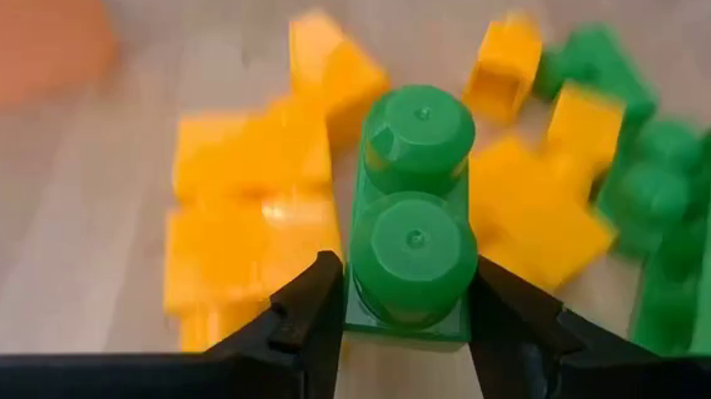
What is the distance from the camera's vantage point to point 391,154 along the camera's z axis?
0.294ft

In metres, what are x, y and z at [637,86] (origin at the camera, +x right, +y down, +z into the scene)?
(0.142, -0.057, 0.200)

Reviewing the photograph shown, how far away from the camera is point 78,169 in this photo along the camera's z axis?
19.7 cm

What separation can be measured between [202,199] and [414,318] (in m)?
0.109

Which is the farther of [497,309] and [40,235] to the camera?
[40,235]

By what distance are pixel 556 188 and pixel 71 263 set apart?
20.7 centimetres

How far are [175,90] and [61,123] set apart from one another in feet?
0.190

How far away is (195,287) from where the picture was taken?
13.9cm

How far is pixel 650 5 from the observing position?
0.294 m

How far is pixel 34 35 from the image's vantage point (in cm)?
19.9

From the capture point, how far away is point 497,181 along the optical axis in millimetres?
168

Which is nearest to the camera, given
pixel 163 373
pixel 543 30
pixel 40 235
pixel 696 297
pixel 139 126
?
pixel 163 373

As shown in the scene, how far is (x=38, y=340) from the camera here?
0.157m

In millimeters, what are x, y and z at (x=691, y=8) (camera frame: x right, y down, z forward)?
(249, -142, 295)

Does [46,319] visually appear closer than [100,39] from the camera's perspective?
Yes

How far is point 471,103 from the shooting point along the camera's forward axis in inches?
8.95

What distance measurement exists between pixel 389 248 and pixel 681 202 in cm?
15.5

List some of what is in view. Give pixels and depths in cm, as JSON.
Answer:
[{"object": "green block", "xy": [409, 219], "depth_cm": 8.0}]
